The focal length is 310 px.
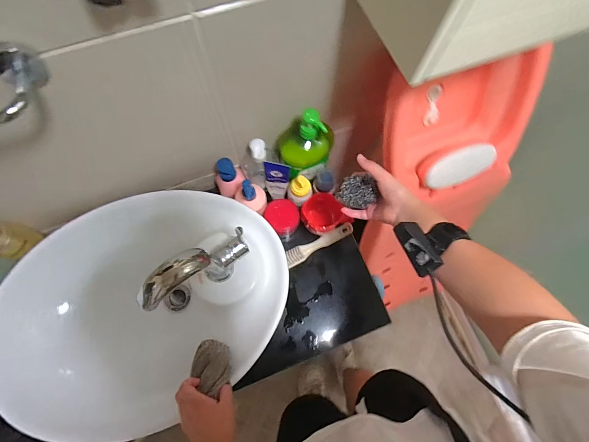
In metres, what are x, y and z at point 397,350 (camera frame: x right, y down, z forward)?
(0.425, 0.532, 1.280)

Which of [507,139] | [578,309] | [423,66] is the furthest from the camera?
[507,139]

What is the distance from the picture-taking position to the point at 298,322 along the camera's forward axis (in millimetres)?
731

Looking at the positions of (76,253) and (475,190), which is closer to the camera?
(76,253)

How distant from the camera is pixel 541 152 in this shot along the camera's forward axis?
2.122 ft

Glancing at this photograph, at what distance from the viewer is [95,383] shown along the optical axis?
0.618 meters

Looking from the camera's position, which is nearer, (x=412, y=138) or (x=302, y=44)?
(x=302, y=44)

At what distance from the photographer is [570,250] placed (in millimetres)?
624

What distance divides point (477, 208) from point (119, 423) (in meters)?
0.926

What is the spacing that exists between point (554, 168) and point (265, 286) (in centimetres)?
63.0

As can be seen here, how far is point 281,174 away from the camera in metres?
0.682

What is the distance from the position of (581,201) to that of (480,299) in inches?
17.39

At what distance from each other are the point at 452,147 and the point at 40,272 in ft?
3.059

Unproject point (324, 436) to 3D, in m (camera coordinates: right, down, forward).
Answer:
(0.046, 0.330, 0.476)

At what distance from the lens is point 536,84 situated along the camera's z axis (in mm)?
627

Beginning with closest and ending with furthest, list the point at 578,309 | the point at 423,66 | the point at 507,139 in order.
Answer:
1. the point at 423,66
2. the point at 578,309
3. the point at 507,139

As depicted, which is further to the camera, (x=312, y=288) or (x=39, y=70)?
(x=312, y=288)

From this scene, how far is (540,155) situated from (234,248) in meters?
0.656

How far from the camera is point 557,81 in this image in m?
0.594

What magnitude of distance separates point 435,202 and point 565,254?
272 mm

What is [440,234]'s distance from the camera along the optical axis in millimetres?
408

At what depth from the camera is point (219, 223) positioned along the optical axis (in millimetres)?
667

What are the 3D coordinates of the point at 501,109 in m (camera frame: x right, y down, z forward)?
(0.460, -0.247, 0.693)
